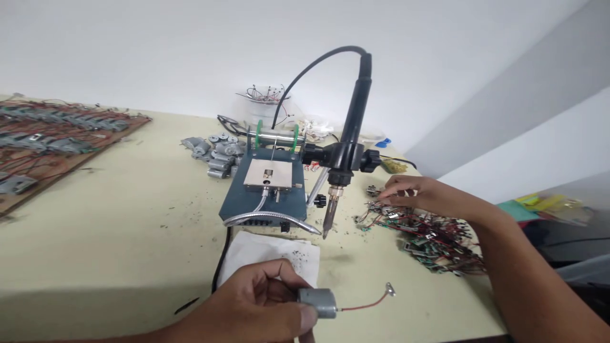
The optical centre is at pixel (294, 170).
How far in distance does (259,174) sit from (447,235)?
1.127 feet

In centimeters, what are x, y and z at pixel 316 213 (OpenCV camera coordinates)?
(4.1, 10.6, 28.7)

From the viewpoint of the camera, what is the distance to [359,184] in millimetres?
369

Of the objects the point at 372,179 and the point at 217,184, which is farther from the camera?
the point at 372,179

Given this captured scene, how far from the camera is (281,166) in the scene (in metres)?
0.24

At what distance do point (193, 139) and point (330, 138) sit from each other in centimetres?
37.7

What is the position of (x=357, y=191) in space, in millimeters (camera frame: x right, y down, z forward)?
(140, 63, 348)

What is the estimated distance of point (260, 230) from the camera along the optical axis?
0.819 ft

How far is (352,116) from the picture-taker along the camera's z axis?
0.434 feet

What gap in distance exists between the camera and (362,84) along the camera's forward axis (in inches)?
5.15

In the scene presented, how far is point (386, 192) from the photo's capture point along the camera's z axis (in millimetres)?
296

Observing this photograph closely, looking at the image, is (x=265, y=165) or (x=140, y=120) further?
(x=140, y=120)

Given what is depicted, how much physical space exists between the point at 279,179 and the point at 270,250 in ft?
0.44

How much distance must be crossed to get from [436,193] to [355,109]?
230 mm

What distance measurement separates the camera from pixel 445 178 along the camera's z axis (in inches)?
18.85

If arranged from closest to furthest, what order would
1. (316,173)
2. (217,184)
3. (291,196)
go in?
(291,196), (217,184), (316,173)

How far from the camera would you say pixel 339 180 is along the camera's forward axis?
0.442ft

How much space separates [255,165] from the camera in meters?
0.23

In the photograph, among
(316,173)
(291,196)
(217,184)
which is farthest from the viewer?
(316,173)

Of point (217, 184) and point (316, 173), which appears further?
point (316, 173)

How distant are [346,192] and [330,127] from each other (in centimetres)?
28.0

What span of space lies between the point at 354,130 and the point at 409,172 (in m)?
0.40

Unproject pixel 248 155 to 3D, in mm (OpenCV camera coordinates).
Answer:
(-84, -35, 285)
